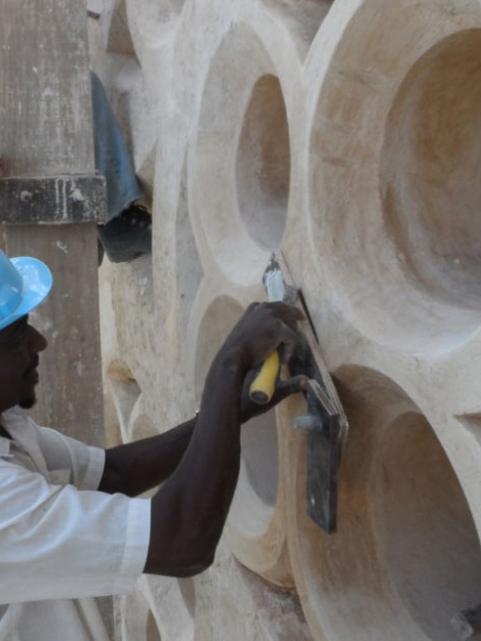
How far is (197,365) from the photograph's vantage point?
2.78 m

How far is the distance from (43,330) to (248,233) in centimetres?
75

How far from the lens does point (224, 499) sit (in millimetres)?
1803

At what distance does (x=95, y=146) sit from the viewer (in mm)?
3300

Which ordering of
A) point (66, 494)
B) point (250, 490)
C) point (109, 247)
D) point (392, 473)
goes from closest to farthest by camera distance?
point (66, 494), point (392, 473), point (250, 490), point (109, 247)

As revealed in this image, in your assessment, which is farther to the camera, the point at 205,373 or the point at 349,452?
the point at 205,373

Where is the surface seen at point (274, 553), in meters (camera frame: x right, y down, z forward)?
(0.08, 0.56, 2.35)

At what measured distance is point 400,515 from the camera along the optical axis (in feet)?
7.10

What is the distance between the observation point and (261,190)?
8.45ft

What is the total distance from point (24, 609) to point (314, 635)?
65 cm

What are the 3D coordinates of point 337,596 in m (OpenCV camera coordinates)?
(0.21, 0.60, 2.15)

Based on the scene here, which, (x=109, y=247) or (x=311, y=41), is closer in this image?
(x=311, y=41)

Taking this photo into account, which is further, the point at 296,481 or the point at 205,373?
the point at 205,373

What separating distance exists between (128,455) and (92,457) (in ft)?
0.29

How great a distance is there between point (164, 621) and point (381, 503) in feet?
5.01

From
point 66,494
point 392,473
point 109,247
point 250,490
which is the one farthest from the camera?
point 109,247

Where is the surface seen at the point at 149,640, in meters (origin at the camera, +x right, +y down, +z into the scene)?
(-0.38, 1.31, 4.00)

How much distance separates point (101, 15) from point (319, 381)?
2617mm

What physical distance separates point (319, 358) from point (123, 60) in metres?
2.33

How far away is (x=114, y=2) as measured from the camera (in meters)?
3.76

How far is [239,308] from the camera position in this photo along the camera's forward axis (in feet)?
8.34

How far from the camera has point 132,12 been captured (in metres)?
3.47

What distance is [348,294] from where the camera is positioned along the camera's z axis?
1.88 m
